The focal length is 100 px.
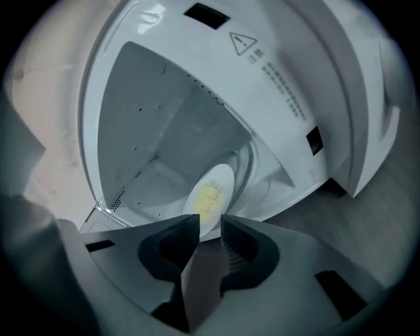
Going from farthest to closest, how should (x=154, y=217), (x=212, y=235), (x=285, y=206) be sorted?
(x=154, y=217)
(x=212, y=235)
(x=285, y=206)

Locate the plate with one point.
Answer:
(212, 195)

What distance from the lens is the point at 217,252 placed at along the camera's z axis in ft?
0.511

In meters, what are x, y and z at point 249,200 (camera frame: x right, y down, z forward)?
(0.056, 0.045, 0.128)

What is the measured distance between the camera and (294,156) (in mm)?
63

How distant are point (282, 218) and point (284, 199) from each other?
40mm

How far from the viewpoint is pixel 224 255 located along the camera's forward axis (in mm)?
143

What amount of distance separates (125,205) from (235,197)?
26.1 cm

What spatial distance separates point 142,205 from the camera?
0.778ft

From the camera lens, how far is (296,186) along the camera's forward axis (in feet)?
0.273

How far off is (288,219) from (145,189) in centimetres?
34.8

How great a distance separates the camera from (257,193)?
123 millimetres

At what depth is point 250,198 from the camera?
0.129m

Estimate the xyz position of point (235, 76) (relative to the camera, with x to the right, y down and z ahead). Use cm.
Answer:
(1.5, -5.0, 4.2)

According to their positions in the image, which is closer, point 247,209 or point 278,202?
point 278,202

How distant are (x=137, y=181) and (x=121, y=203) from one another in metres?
0.085

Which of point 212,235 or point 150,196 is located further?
point 150,196

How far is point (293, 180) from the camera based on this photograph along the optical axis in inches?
3.06
